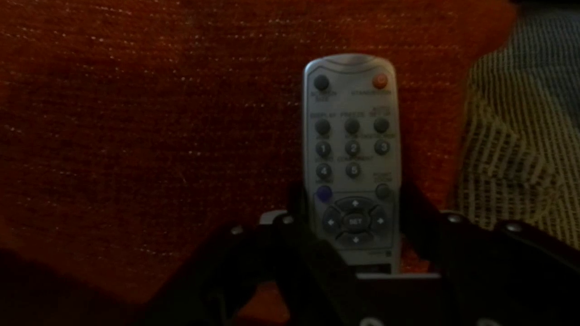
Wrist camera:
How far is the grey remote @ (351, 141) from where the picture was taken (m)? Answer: 0.16m
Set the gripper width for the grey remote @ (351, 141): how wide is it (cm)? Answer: 5cm
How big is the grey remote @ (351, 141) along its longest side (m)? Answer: 0.10m
